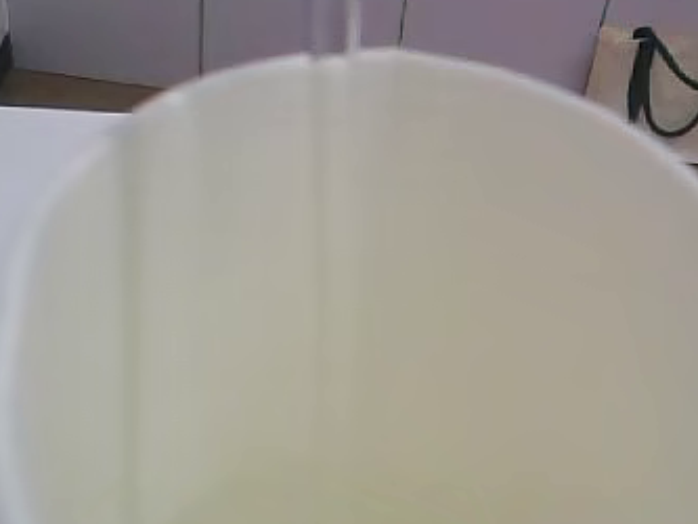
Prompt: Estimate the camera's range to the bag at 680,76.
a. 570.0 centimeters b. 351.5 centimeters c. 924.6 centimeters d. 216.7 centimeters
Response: d

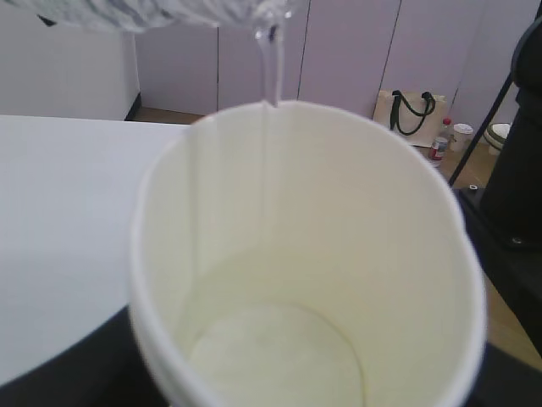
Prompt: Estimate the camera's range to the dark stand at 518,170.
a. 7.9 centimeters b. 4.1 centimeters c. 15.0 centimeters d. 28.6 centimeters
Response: d

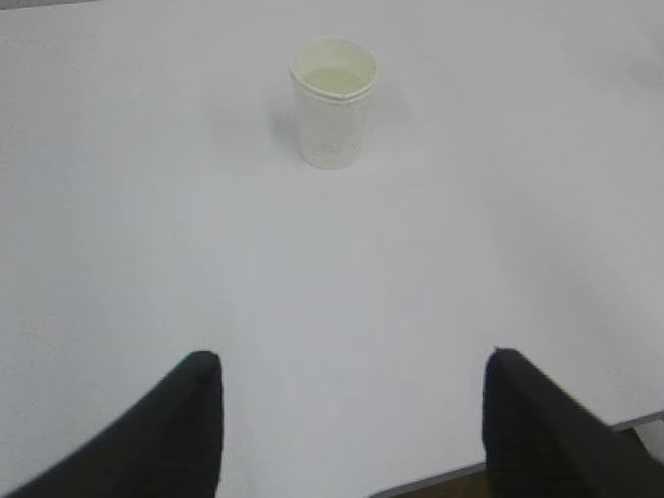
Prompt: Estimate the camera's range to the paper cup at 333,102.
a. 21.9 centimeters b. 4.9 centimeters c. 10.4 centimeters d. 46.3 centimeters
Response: d

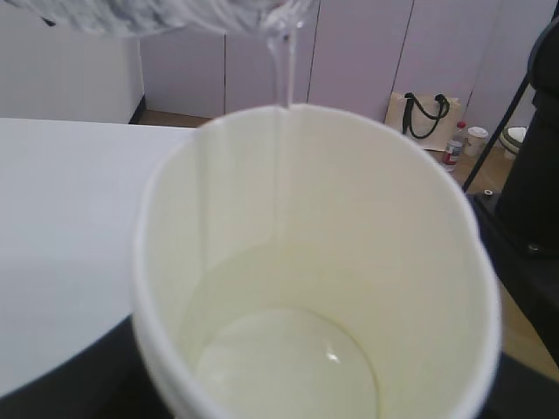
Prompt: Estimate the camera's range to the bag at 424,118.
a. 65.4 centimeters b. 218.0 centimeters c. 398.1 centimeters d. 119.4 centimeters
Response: b

